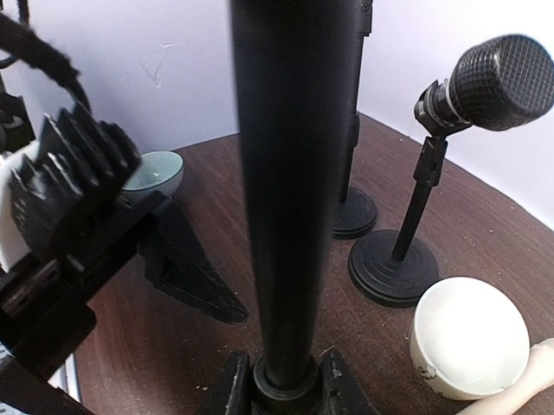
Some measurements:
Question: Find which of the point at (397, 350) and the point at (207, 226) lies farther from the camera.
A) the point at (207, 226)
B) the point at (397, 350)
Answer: A

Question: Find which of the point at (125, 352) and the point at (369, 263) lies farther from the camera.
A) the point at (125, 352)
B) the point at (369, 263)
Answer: B

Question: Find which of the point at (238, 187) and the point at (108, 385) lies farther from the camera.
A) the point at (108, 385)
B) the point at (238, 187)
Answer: B

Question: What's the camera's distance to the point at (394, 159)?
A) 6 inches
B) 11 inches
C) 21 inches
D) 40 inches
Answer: C

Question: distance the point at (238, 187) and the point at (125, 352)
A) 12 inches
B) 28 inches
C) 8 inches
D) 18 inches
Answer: A

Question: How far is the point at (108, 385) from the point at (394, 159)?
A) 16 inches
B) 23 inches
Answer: B

